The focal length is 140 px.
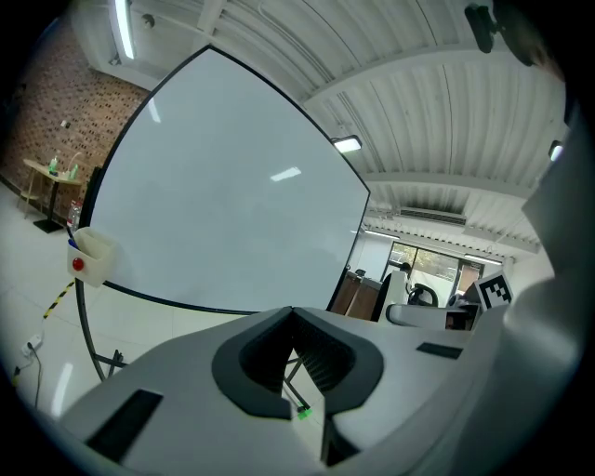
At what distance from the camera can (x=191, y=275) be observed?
413 millimetres

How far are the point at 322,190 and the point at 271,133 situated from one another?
1.149 ft

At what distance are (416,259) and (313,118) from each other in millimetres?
5395

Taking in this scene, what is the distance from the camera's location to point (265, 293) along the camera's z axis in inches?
24.11

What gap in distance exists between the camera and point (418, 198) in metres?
2.384

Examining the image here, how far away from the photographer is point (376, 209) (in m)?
3.575

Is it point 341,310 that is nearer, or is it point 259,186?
point 259,186

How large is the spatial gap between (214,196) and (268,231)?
0.786 feet

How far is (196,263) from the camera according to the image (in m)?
0.419

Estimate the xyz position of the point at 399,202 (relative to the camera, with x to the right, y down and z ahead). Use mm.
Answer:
(2497, -765, 2890)

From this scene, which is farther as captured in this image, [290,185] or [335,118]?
[335,118]

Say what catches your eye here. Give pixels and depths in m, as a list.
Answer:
- board (215,215): 0.428 m

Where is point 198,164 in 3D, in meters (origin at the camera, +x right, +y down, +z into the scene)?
(-0.298, -0.218, 0.362)

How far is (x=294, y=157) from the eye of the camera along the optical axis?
55.7cm

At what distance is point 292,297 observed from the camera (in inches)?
27.98

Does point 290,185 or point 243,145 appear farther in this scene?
point 290,185

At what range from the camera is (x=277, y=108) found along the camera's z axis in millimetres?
461

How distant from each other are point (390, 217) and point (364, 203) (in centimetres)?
296.5
